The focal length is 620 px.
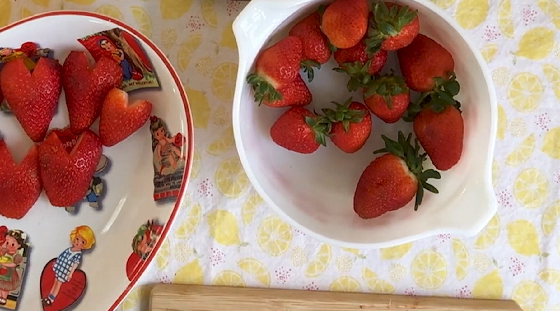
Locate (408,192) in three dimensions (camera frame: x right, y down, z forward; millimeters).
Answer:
(132, 38, 640)

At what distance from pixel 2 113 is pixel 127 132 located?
0.15m

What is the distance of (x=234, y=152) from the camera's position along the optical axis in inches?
28.6

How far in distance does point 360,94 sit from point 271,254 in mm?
212

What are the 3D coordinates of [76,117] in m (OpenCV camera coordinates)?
(-0.23, -0.04, 0.69)

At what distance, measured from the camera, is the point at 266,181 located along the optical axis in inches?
26.5

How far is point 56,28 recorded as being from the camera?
26.5 inches

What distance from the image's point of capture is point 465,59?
64cm

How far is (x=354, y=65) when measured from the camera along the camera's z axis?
65 centimetres

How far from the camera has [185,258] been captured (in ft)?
2.38

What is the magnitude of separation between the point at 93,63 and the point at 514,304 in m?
0.55

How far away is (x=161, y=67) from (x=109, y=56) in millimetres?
64

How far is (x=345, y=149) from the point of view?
0.67 metres

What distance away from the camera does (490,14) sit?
712 mm

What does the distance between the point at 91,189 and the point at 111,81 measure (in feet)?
0.42

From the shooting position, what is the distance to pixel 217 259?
0.73 meters

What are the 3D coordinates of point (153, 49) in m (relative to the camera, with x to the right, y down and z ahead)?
(-0.13, -0.11, 0.66)

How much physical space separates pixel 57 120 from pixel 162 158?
0.44 feet
